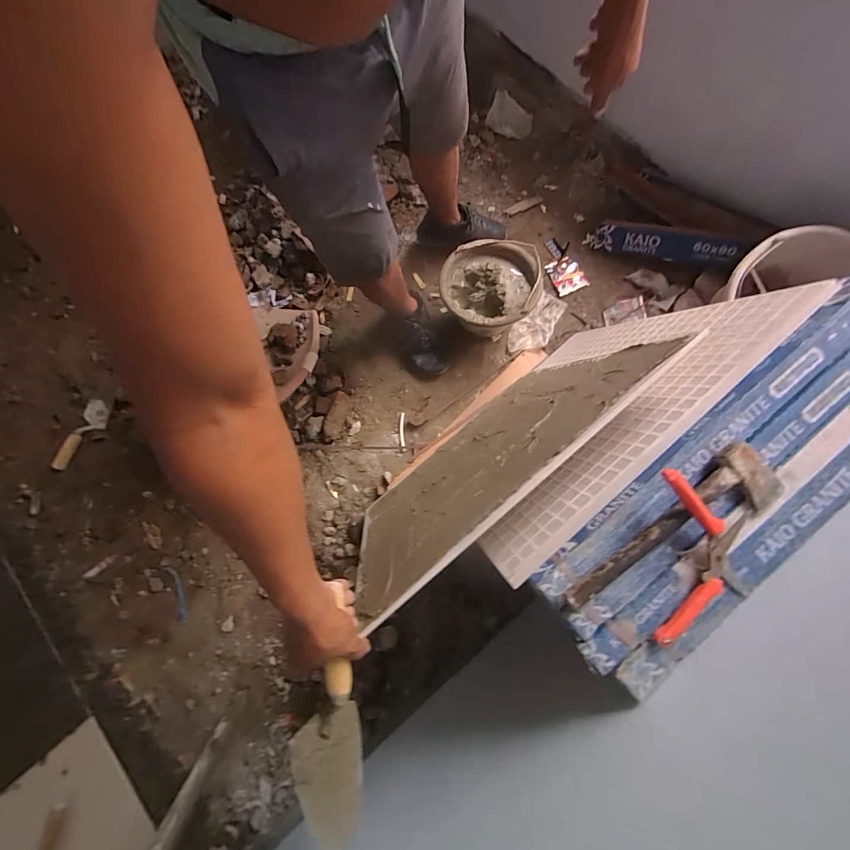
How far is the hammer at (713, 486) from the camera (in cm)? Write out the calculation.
Opposite edges: (563, 609), (758, 453)
True size parallel to the image plane ≈ 28.7 cm
Size in pixels = √((758 - 563)² + (609 - 453)²) = 250 px
Focal length ≈ 380 px
Depth = focal length · true size / size in pixels = 380 · 28.7 / 250 = 43.6 cm
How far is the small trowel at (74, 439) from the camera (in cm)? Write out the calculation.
Opposite edges: (105, 401), (61, 472)
True size parallel to the image plane ≈ 26.2 cm
Size in pixels = √((105 - 61)² + (472 - 401)²) = 84 px
Depth = focal length · true size / size in pixels = 380 · 26.2 / 84 = 118.5 cm
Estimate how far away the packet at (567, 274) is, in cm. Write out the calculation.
Opposite edges: (558, 260), (574, 293)
True size parallel to the image plane ≈ 11.0 cm
Size in pixels = √((574 - 558)² + (293 - 260)²) = 37 px
Depth = focal length · true size / size in pixels = 380 · 11.0 / 37 = 113.0 cm
